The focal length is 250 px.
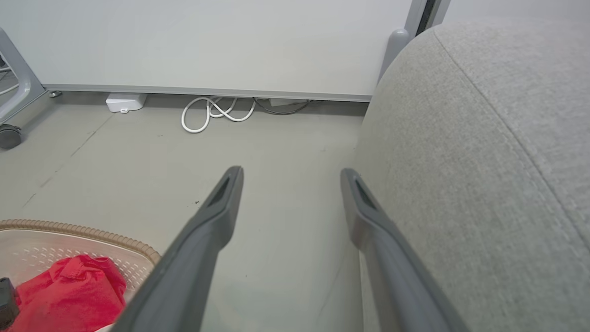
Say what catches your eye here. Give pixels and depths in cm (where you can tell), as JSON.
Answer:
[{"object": "seat", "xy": [502, 159], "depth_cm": 13.1}, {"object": "small white box", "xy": [124, 103], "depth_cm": 68.8}, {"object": "coiled white cable", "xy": [215, 114]}]

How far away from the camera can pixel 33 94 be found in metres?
0.642

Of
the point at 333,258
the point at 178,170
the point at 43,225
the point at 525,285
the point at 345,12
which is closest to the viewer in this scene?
the point at 525,285

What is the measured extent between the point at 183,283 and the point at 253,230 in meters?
0.411

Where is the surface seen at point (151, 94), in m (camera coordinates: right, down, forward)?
(-0.457, -0.227, 0.765)

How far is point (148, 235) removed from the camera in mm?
447

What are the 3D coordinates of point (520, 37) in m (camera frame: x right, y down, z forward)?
(0.187, -0.107, 0.193)

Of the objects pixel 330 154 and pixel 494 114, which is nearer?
pixel 494 114

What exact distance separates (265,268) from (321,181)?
0.217 m

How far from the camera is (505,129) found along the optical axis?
0.454 ft

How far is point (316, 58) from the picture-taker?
0.565 m

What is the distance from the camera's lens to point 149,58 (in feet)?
1.923

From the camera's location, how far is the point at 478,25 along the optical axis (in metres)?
0.231

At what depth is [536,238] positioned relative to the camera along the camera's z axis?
10.2cm

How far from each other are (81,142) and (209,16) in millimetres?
458

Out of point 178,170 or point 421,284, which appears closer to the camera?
point 421,284

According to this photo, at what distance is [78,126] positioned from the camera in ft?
2.140

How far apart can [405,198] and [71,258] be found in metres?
0.417
